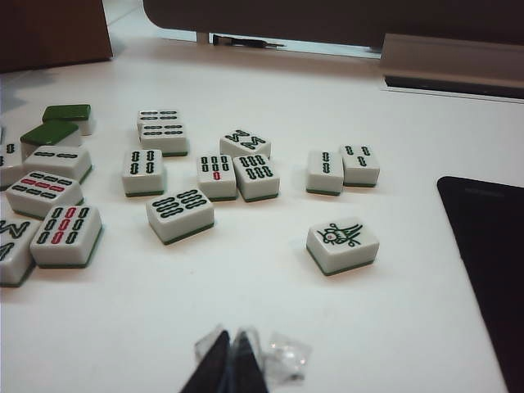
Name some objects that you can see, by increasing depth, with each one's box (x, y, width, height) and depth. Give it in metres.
- clear plastic piece: [264, 332, 48, 57], 0.216 m
- white mahjong tile: [0, 218, 40, 69], 0.240 m
- white mahjong tile: [30, 206, 72, 62], 0.255 m
- white mahjong tile: [306, 217, 73, 59], 0.265 m
- white mahjong tile: [146, 189, 68, 55], 0.277 m
- white mahjong tile: [6, 171, 78, 48], 0.289 m
- white mahjong tile: [0, 142, 25, 49], 0.316 m
- white mahjong tile: [121, 149, 44, 47], 0.319 m
- white mahjong tile: [233, 154, 46, 48], 0.323 m
- white mahjong tile: [24, 146, 68, 37], 0.325 m
- white mahjong tile: [197, 155, 40, 46], 0.326 m
- black smartphone: [437, 177, 87, 216], 0.330 m
- white mahjong tile: [306, 151, 38, 44], 0.342 m
- white mahjong tile: [340, 145, 40, 42], 0.351 m
- green mahjong tile: [20, 120, 59, 26], 0.365 m
- white mahjong tile: [140, 120, 48, 36], 0.371 m
- white mahjong tile: [219, 129, 52, 29], 0.372 m
- green mahjong tile: [42, 104, 49, 18], 0.403 m
- white mahjong tile: [137, 109, 42, 26], 0.404 m
- black pen: [213, 34, 72, 14], 0.699 m

